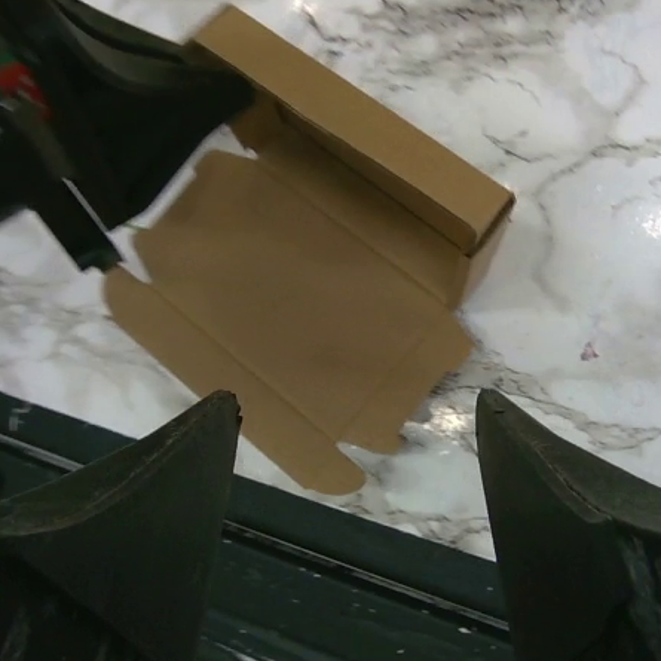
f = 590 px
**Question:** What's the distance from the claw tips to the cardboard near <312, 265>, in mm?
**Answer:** 154 millimetres.

